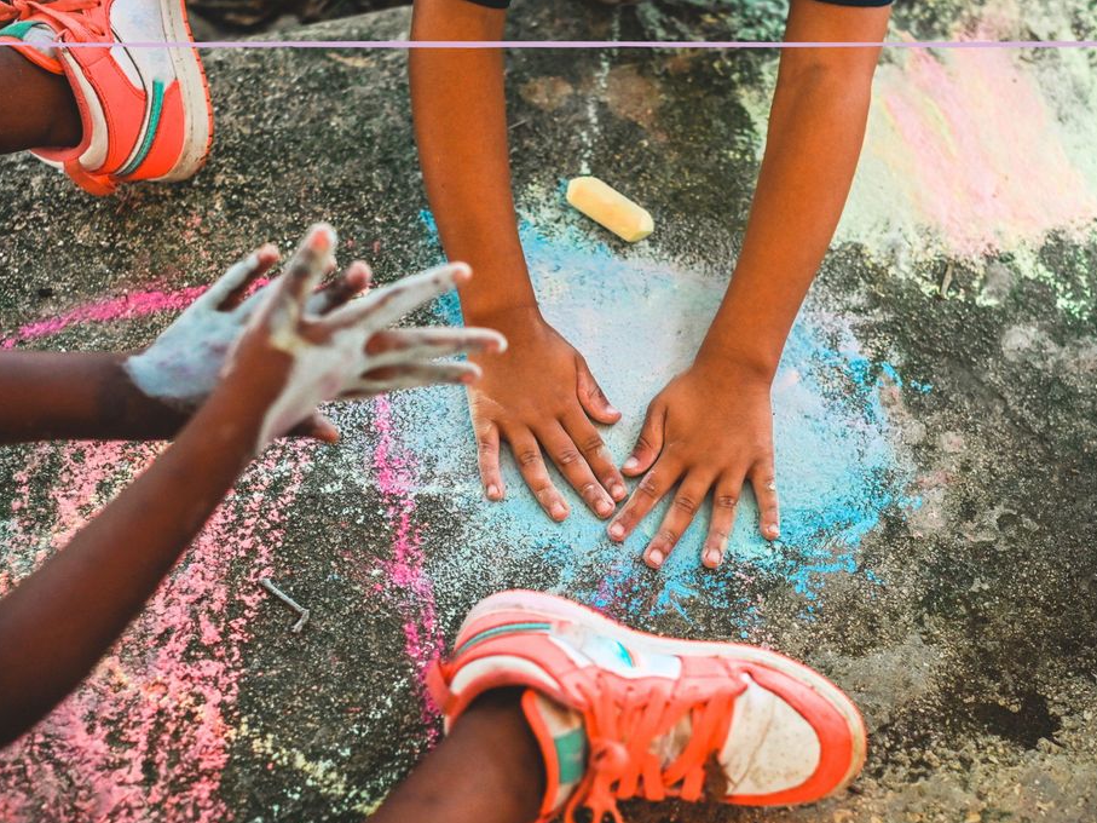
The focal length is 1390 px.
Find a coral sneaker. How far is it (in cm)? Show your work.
Position in the image: (651, 709)
Edges: (434, 667), (861, 763)
Span in pixels = √((861 − 434)² + (763 − 667)²) = 438 px
Actual span ≈ 23.0 cm
Distance = focal length × actual span / span in pixels = 1390 × 23.0 / 438 = 73.0 cm
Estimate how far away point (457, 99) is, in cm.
86.0
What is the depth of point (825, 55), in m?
0.844
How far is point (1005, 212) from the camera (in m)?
0.974
